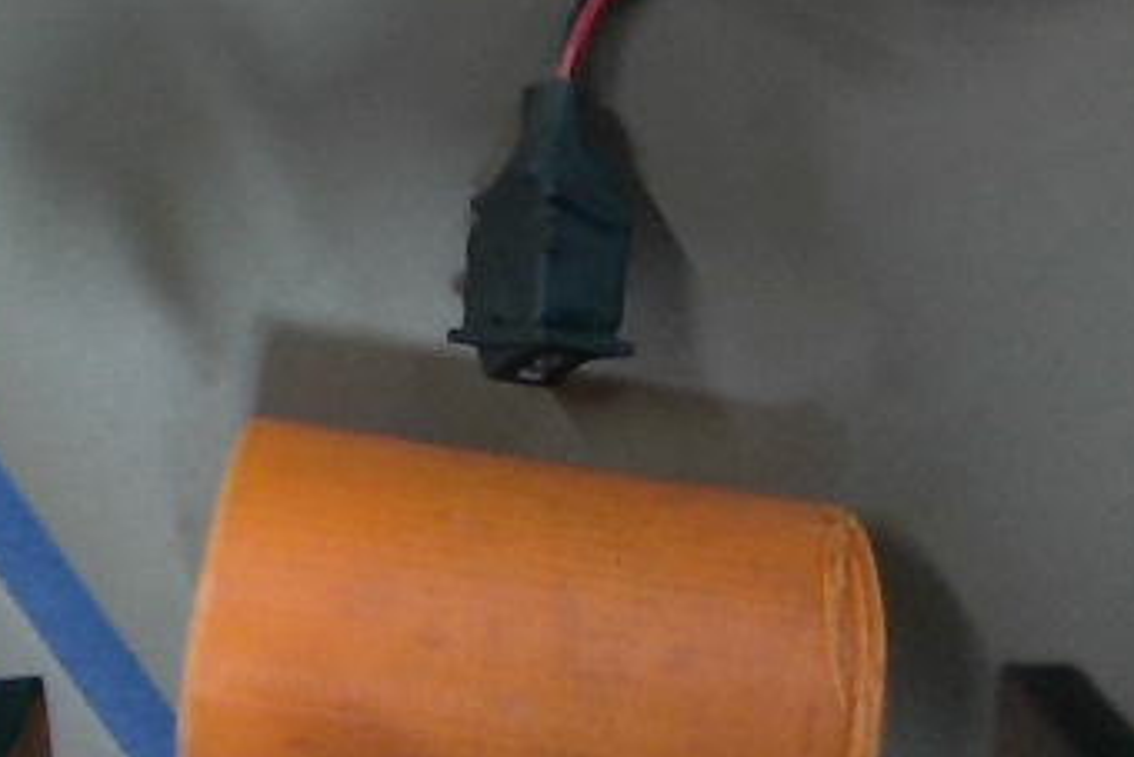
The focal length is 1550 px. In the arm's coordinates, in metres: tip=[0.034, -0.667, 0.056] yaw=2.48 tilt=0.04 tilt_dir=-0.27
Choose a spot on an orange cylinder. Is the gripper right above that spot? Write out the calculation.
Orange cylinder: pixel (531, 641)
Where the gripper would land: (502, 610)
Gap right in the picture ~ 0.004 m
Gap up in the picture ~ -0.003 m
Picture right, in the arm's axes = (cos(yaw), sin(yaw)) = (cos(2.48), sin(2.48)) = (-0.789, 0.614)
Picture up, in the arm's axes = (-sin(yaw), cos(yaw)) = (-0.614, -0.789)
Move = gap right * picture right + gap up * picture up = 0.004 * (-0.789, 0.614) + (-0.003) * (-0.614, -0.789) = (-0.001, 0.005) m
Target = tip + move = (0.034, -0.667) + (-0.001, 0.005) = (0.033, -0.662) m
Length of the move = sqrt((-0.001)**2 + 0.005**2) = 0.005 m
Lined up (within 0.02 m)? 0.005 < 0.02, so yes
